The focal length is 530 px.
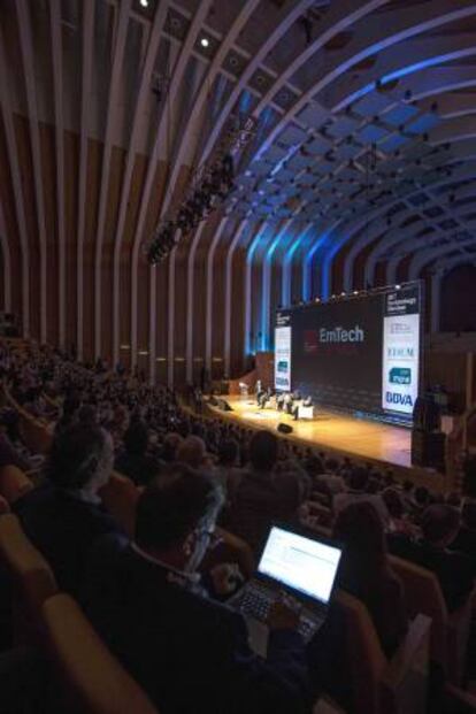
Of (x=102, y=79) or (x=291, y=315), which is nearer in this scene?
(x=102, y=79)

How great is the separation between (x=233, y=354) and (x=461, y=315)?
530 inches

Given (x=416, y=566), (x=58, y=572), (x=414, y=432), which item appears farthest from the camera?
(x=414, y=432)

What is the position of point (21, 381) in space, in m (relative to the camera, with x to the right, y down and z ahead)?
(-4.06, 0.45, 9.93)

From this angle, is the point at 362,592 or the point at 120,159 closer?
the point at 362,592

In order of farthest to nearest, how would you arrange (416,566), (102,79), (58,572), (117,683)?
(102,79) > (416,566) > (58,572) > (117,683)

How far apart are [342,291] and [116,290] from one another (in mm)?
10262

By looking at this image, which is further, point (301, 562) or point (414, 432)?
point (414, 432)

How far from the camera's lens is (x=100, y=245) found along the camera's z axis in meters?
18.3

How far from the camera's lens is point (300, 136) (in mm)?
13625

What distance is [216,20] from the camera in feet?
39.2

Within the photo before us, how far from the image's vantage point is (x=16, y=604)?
217 cm

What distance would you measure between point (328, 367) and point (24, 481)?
1236 centimetres

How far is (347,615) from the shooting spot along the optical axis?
1.81 meters

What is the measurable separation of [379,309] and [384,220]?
34.1ft

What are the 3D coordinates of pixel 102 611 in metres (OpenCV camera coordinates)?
(-0.33, 0.62, 1.29)

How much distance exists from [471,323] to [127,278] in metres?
18.3

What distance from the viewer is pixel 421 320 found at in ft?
34.0

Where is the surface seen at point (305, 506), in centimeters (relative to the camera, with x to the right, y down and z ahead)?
(45, 100, 354)

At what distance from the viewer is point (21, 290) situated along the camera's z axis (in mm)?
18266

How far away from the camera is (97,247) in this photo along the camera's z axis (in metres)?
18.3

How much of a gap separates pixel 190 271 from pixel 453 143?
1021 centimetres

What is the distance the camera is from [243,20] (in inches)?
419
